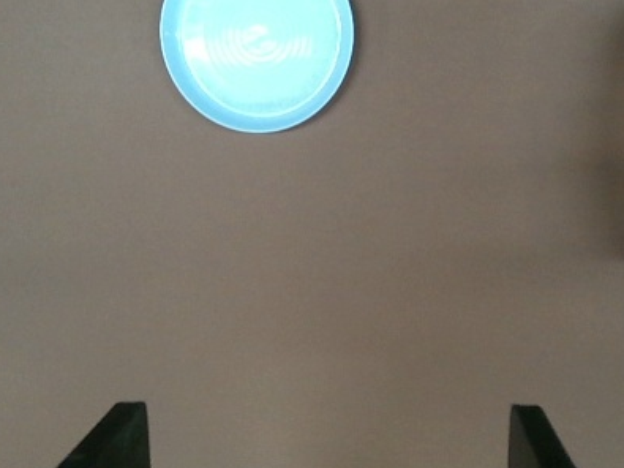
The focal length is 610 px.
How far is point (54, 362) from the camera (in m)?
0.668
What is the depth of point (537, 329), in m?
0.635
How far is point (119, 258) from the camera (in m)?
0.642
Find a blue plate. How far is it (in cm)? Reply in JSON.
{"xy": [258, 26], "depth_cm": 58.7}
